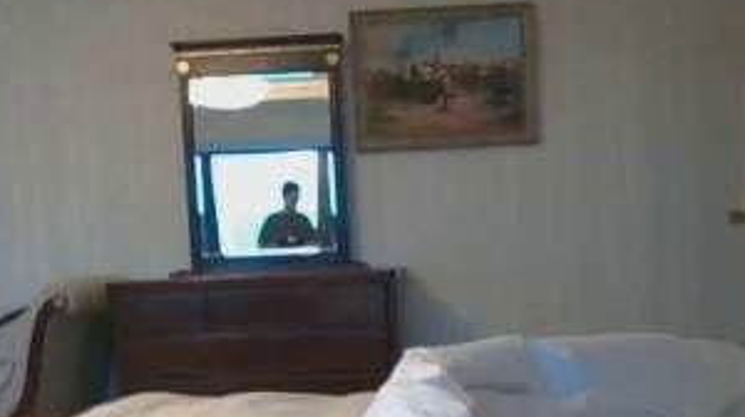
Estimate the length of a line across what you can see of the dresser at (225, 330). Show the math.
Real size ≈ 112.5 cm
Opposite edges: (115, 330), (398, 330)
Size in pixels = 398 - 115 = 283 px
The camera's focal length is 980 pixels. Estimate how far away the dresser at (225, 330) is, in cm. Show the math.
Depth = focal length * real size / size in pixels = 980 * 112.5 / 283 = 389.6 cm
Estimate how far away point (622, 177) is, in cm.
427.0
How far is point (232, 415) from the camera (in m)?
2.061
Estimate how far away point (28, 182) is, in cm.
431.1
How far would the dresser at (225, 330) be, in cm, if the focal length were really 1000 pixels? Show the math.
Depth = focal length * real size / size in pixels = 1000 * 112.5 / 283 = 397.5 cm
